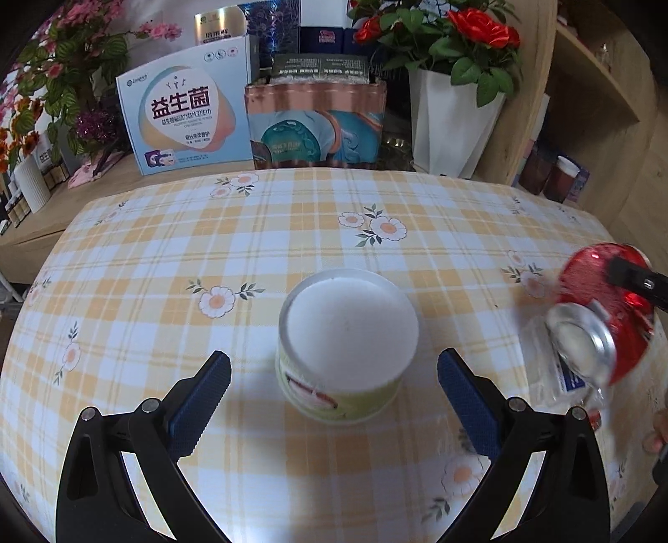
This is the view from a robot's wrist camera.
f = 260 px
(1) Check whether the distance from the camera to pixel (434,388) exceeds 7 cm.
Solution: Yes.
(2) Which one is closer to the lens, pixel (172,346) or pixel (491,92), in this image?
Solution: pixel (172,346)
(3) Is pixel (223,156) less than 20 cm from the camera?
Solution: No.
